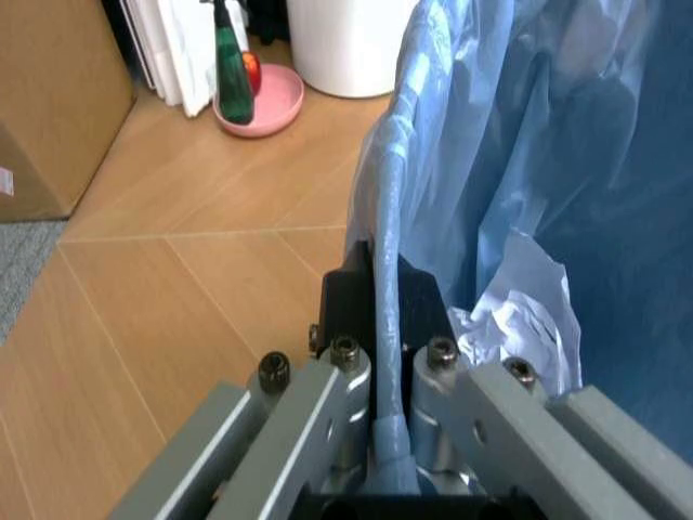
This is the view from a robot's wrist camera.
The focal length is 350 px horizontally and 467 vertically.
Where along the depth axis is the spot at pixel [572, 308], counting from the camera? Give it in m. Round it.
0.24
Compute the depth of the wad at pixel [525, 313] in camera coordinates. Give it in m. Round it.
0.23
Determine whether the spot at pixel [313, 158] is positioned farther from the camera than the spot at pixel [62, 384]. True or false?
true
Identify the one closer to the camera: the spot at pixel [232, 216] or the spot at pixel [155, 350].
spot at pixel [155, 350]
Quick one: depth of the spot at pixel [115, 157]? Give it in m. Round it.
0.74
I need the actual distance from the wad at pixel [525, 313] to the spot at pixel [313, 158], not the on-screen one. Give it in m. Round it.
0.56
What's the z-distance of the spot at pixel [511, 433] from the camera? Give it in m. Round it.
0.07
